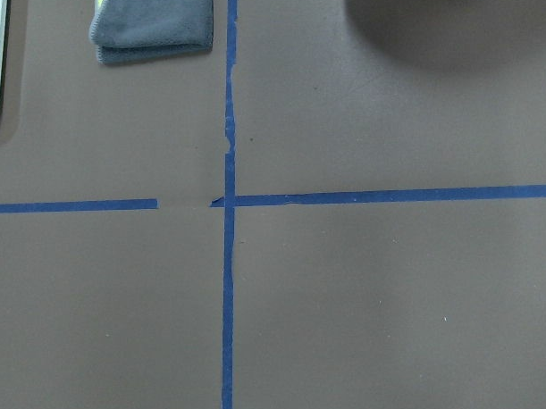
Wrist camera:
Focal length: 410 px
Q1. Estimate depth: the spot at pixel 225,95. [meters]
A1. approximately 0.393 meters

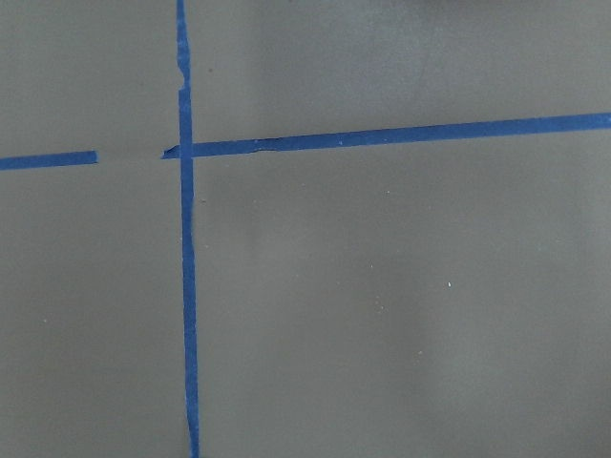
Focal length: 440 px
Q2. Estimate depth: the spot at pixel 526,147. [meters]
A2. approximately 0.287 meters

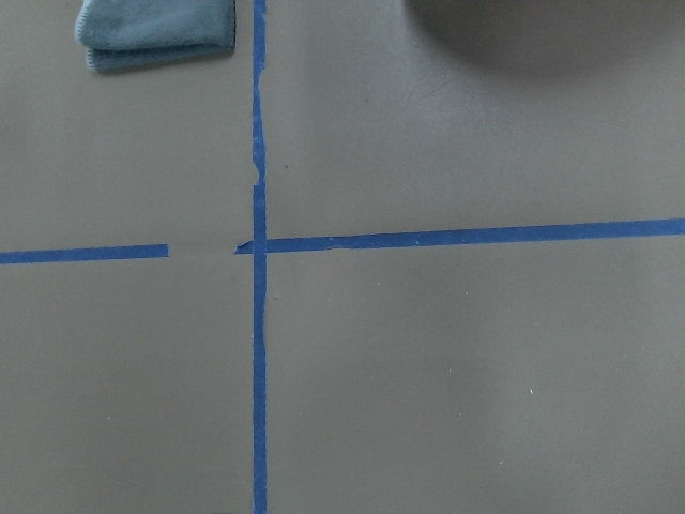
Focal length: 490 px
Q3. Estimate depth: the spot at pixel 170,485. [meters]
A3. approximately 0.357 meters

